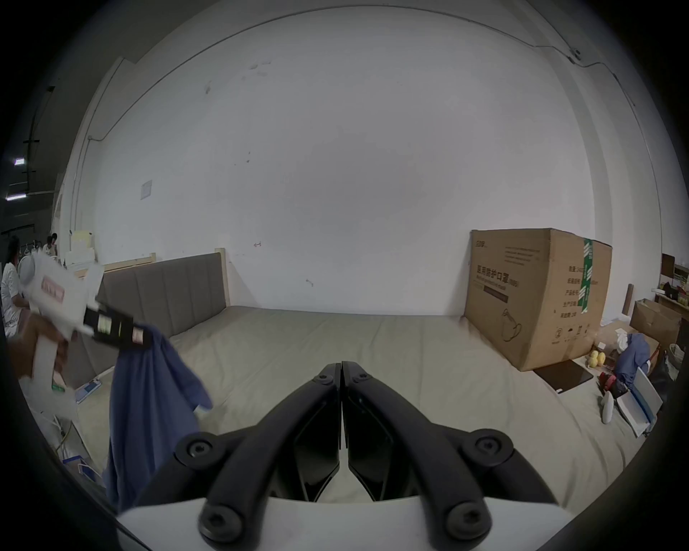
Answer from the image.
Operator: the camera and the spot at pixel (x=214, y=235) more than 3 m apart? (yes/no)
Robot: No.
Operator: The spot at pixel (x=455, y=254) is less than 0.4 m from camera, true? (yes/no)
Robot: No.
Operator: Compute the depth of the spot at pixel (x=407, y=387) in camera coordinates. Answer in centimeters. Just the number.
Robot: 51.5
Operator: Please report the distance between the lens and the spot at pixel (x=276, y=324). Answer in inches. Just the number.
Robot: 37.9
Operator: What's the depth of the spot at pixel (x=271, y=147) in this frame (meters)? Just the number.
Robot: 1.033
